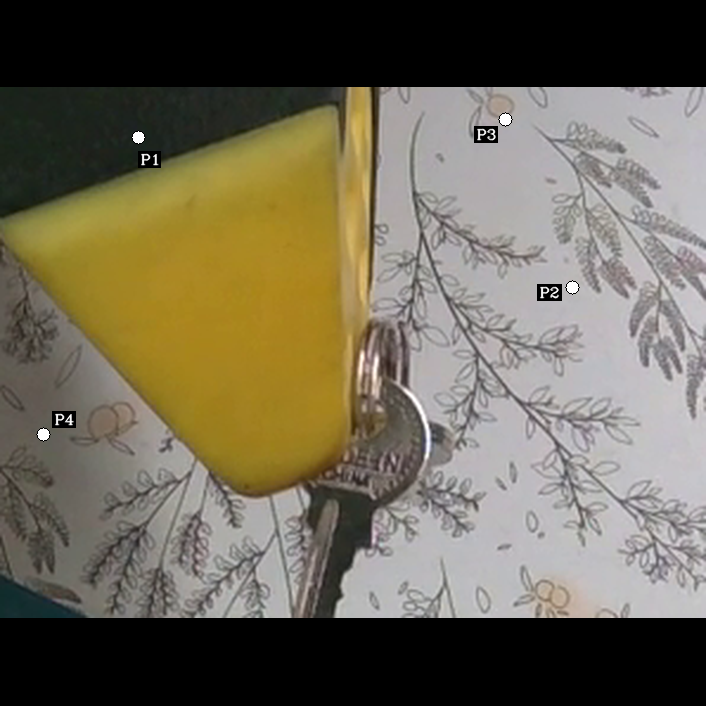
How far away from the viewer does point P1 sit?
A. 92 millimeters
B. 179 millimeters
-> A
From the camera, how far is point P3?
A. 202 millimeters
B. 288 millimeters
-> B
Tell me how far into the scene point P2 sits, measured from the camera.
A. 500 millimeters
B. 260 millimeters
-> B
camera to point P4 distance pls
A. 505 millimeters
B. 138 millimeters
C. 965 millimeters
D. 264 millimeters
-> D
